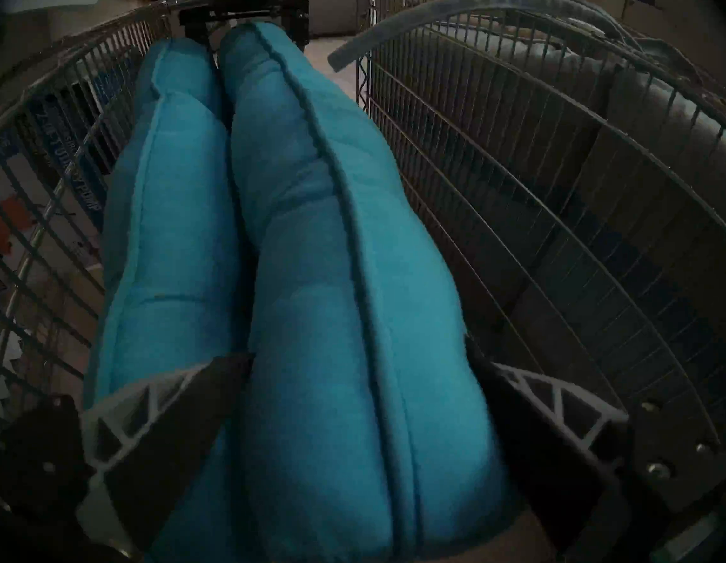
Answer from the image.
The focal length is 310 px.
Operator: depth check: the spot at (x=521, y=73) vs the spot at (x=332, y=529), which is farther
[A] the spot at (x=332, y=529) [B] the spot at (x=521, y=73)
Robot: [B]
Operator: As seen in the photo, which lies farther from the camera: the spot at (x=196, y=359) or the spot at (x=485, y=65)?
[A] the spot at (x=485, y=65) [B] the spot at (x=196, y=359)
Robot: [A]
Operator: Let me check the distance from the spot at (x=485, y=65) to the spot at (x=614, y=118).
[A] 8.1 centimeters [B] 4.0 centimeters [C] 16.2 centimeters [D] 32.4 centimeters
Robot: [C]
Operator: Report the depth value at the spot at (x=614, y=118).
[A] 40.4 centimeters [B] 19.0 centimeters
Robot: [B]
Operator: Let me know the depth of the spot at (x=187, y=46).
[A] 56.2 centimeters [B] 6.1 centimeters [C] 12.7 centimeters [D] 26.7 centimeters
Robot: [D]
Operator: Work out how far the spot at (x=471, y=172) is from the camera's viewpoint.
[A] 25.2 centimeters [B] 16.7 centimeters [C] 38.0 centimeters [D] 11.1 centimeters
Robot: [C]
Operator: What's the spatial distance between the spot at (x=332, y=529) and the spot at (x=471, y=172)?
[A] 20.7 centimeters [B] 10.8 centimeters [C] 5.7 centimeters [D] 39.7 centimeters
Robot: [D]
